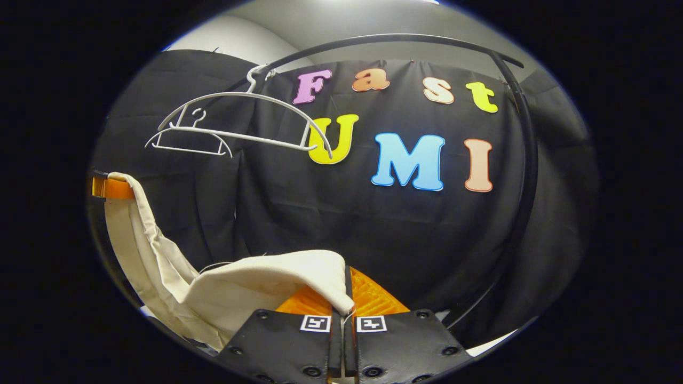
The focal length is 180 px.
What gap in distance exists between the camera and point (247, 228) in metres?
1.032

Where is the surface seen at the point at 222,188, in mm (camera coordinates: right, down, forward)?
(-848, -59, 986)

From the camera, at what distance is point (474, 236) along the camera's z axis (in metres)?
0.619

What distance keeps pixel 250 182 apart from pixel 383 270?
100.5 cm

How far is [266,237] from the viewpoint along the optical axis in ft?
3.278

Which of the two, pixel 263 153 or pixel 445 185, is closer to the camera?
pixel 445 185

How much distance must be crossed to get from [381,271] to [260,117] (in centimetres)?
129.4

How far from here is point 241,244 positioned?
1051 millimetres

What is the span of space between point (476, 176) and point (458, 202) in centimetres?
16.3

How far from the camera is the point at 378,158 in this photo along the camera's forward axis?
0.759 metres

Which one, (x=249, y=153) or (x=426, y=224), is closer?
(x=426, y=224)

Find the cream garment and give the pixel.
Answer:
[256, 285]

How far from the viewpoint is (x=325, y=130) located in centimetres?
84.5

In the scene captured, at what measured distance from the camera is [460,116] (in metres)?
0.596

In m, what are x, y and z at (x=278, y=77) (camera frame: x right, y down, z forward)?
(-0.498, -1.031, 0.935)

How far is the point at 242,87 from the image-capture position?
822mm

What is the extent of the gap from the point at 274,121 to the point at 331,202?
71.8cm

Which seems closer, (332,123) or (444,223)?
(444,223)
